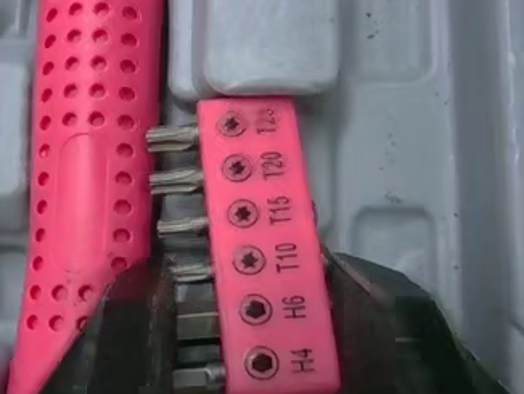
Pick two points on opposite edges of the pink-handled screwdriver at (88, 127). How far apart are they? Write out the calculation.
Real size: about 1.9 cm
Edges: (31, 123), (145, 131)
Size in the image = sqrt((145 - 31)^2 + (131 - 123)^2) = 114 px
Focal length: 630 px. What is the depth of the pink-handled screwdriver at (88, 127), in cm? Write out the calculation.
Depth = focal length * real size / size in the image = 630 * 1.9 / 114 = 10.5 cm
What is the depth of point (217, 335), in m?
0.095
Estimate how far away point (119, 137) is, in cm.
10.1
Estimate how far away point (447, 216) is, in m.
0.104
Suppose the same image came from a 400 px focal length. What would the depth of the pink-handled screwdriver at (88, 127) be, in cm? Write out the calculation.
Depth = focal length * real size / size in the image = 400 * 1.9 / 114 = 6.7 cm
